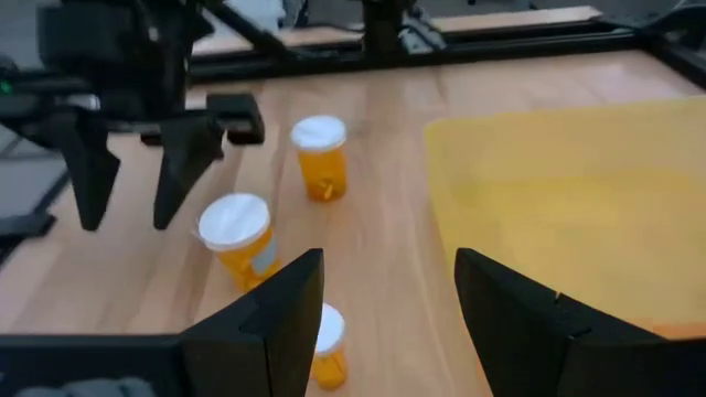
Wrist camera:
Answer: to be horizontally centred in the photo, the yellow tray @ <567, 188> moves left.
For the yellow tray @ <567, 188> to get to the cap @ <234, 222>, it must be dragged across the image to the left.
